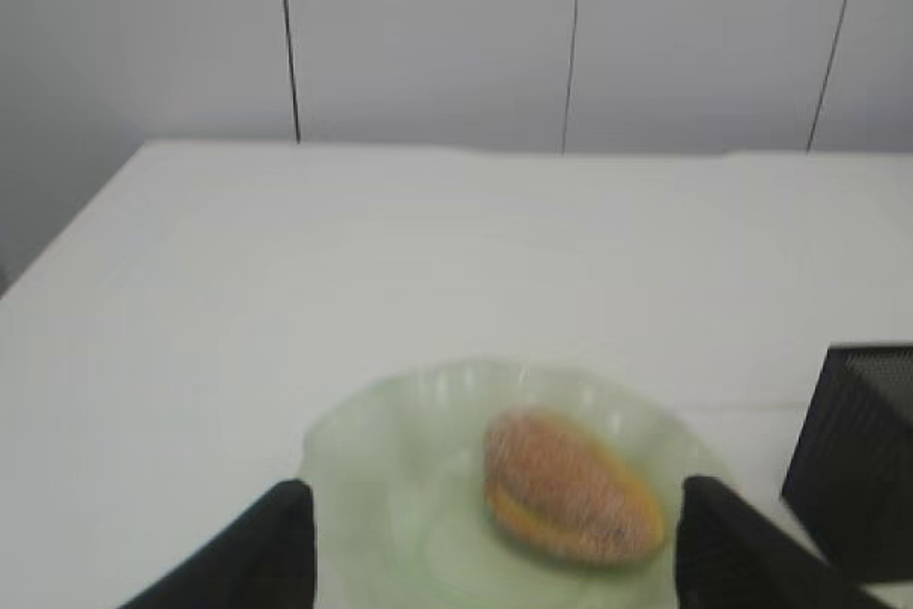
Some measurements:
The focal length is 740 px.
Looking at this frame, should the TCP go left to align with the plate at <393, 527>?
yep
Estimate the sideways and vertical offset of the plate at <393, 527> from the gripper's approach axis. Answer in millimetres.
left by 51, down by 161
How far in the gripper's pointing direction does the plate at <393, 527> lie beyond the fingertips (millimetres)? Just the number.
227
